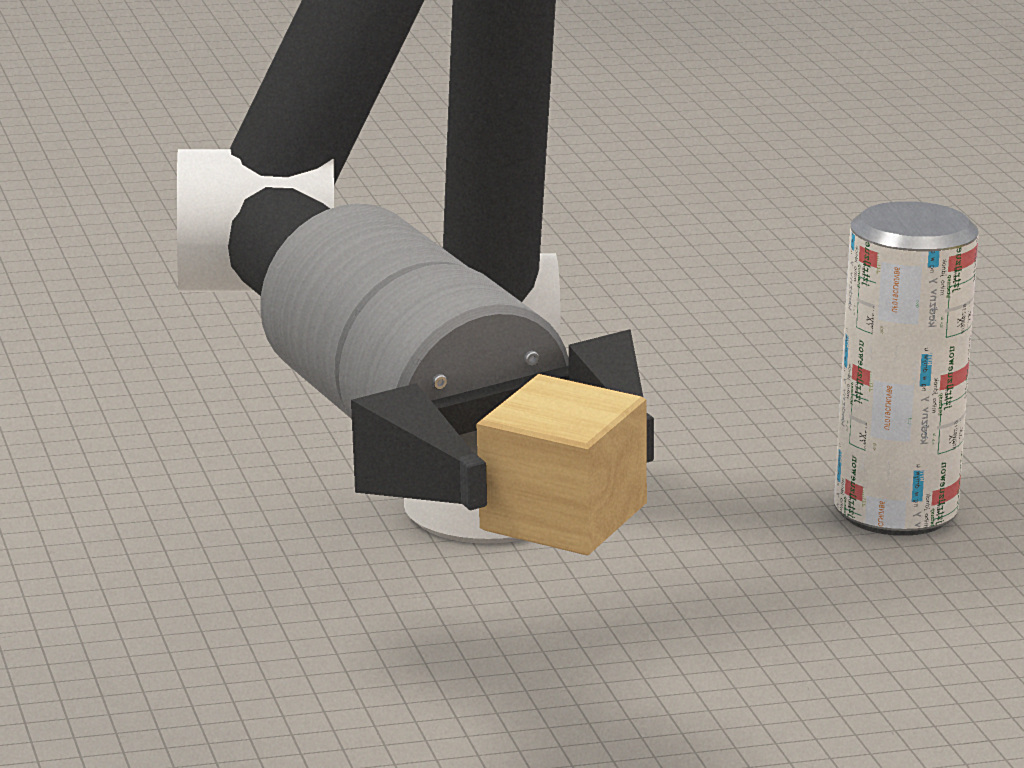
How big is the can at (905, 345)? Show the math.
True size ≈ 14.0 cm
Endpoints: (892, 534), (916, 202)
Size in the image = √((916 − 892)² + (534 − 202)²) = 333 px
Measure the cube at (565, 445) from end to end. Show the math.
True size ≈ 5.3 cm
Endpoints: (544, 544), (579, 383)
Size in the image = √((579 − 544)² + (544 − 383)²) = 165 px
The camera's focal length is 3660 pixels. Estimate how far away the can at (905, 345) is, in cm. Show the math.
Distance from the camera = focal length × true size / size in the image = 3660 × 14.0 / 333 = 153.9 cm
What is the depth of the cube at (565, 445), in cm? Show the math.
Distance from the camera = focal length × true size / size in the image = 3660 × 5.3 / 165 = 117.6 cm
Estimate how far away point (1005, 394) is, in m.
1.70
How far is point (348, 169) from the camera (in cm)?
199.1
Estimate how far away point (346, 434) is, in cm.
164.1
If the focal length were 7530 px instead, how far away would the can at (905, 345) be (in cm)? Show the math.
Distance from the camera = focal length × true size / size in the image = 7530 × 14.0 / 333 = 316.6 cm
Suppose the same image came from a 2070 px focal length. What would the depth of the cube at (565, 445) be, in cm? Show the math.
Distance from the camera = focal length × true size / size in the image = 2070 × 5.3 / 165 = 66.5 cm
